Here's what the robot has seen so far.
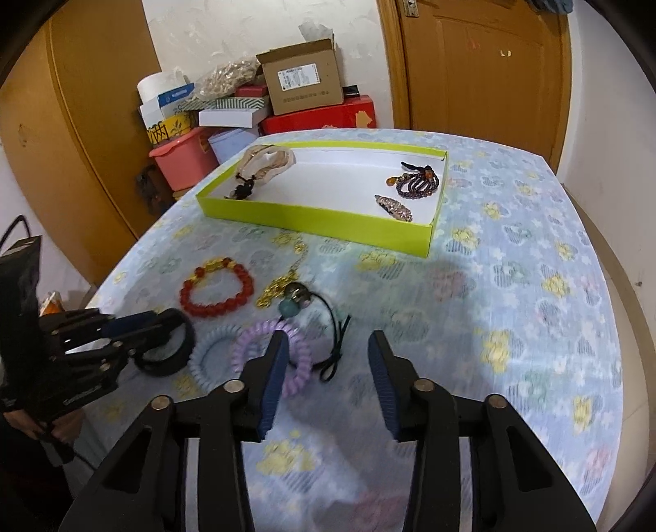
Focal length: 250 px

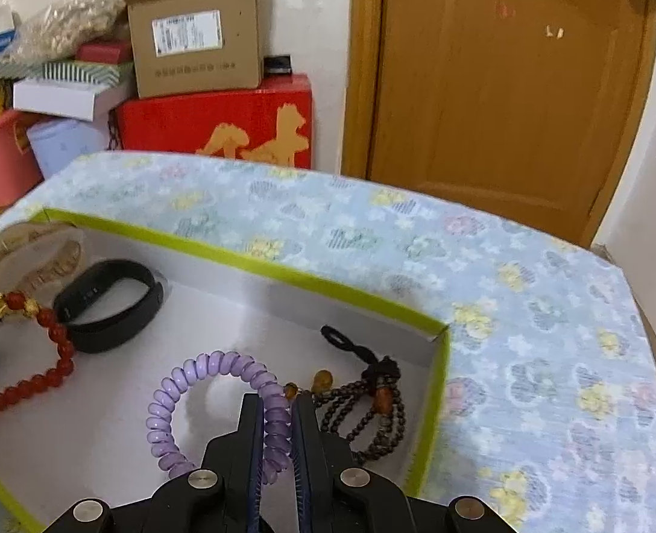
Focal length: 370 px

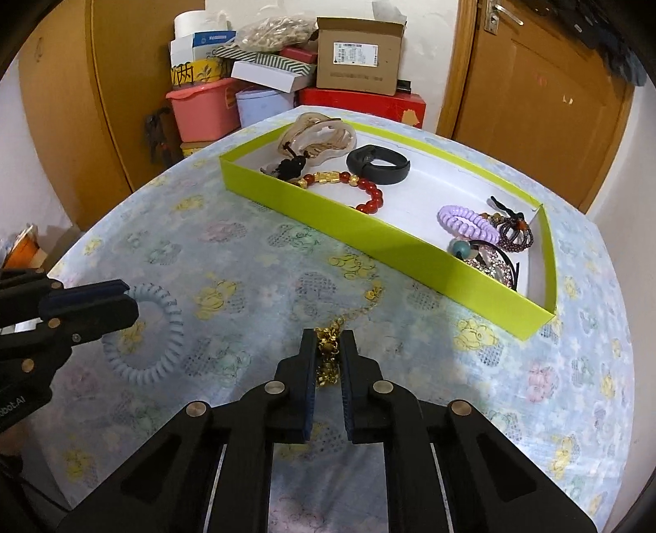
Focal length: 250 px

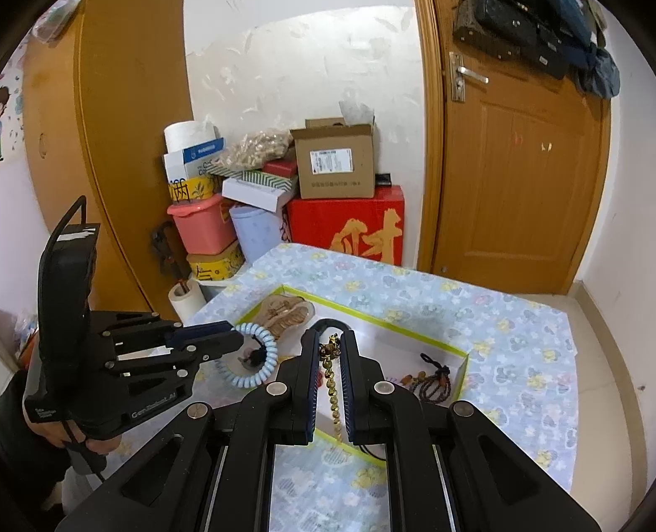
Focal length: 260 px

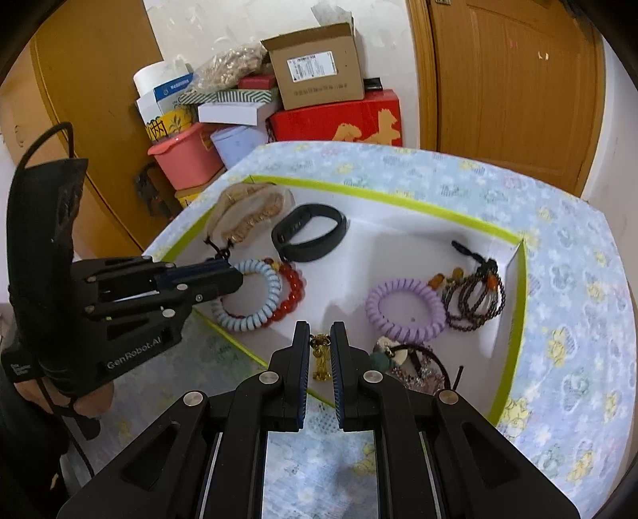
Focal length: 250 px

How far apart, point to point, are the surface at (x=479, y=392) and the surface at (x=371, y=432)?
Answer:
0.068 meters
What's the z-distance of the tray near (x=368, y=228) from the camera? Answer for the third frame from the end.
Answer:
0.150 meters
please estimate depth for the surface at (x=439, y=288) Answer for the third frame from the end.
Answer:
0.146 meters
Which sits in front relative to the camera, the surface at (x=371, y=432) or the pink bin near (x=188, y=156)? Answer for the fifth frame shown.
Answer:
the surface at (x=371, y=432)
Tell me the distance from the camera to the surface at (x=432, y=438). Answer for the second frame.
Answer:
0.115 meters
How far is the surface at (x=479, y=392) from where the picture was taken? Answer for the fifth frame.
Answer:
0.108 meters
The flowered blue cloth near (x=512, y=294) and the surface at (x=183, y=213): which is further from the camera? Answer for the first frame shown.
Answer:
the surface at (x=183, y=213)
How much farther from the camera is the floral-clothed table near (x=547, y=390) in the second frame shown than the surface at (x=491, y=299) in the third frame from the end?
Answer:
0.045 meters
